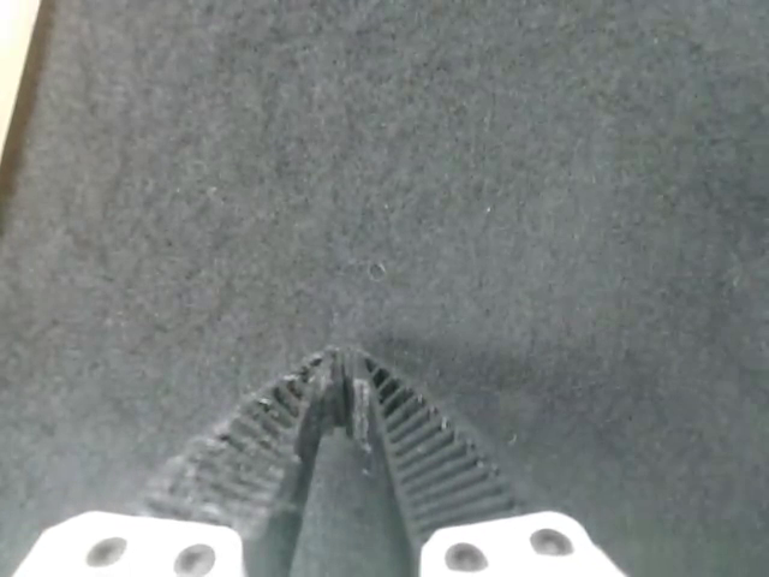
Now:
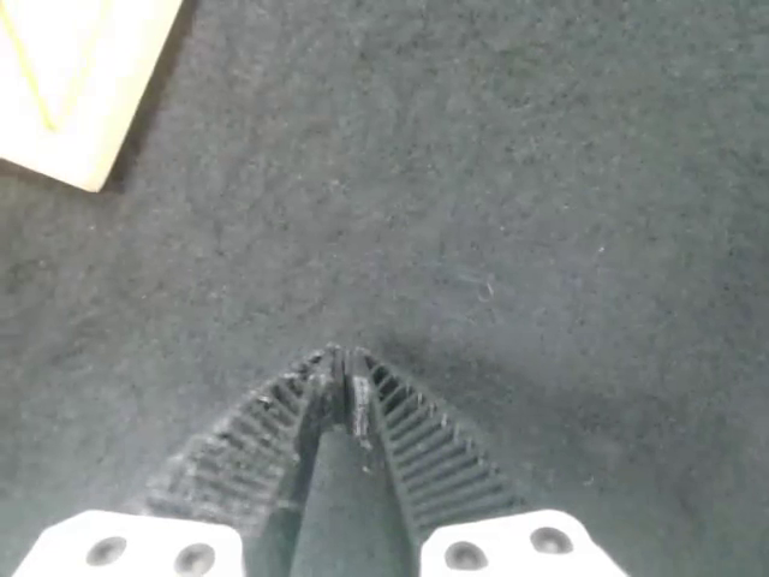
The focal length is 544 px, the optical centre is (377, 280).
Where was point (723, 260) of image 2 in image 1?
[609, 200]
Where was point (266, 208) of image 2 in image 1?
[148, 227]
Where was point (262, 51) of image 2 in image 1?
[119, 71]
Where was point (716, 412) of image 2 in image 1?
[626, 350]
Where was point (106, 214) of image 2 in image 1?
out of view
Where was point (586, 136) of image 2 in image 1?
[454, 101]
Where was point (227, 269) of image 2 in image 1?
[119, 294]
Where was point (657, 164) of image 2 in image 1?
[528, 117]
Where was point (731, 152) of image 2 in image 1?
[599, 92]
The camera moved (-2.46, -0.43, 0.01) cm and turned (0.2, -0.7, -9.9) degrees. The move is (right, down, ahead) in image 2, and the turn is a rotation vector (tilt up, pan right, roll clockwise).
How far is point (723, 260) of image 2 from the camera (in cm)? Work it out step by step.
Match in image 1: (609, 200)
Lens distortion: small
With the camera's turn undone = (609, 200) rotated by (-0.2, 0.7, 9.9) degrees = (627, 243)
Disparity in x = 627 - 723 = -96 px
Pixels from centre = 627 - 377 = 250 px
Depth = (focal length * move right - pixels from centre * move ahead) / disparity = (544 * (-2.46) - 250 * 0.01) / (-96) = (-1338.24 - 2.5) / (-96) = -1340.74 / (-96) = 14.0 cm
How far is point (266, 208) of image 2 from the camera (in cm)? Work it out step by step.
Match in image 1: (148, 227)
Lens distortion: small
With the camera's turn undone = (148, 227) rotated by (-0.2, 0.7, 9.9) degrees = (168, 191)
Disparity in x = 168 - 266 = -98 px
Pixels from centre = 168 - 377 = -209 px
Depth = (focal length * move right - pixels from centre * move ahead) / disparity = (544 * (-2.46) - (-209) * 0.01) / (-98) = (-1338.24 - (-2.09)) / (-98) = -1336.15 / (-98) = 13.6 cm
